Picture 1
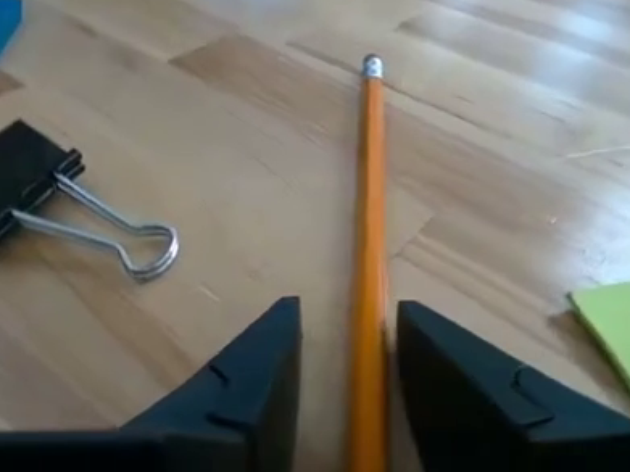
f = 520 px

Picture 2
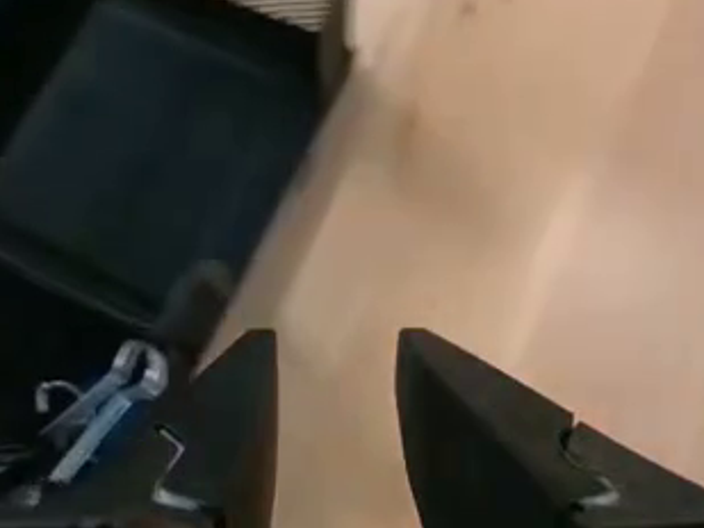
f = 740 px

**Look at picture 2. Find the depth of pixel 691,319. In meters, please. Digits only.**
0.213

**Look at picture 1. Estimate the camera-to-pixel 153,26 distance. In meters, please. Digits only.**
0.180

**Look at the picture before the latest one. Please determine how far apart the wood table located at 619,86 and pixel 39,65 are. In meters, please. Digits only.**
0.193

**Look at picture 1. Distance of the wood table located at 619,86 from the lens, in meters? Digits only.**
0.185

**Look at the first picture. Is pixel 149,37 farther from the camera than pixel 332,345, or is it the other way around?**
pixel 149,37

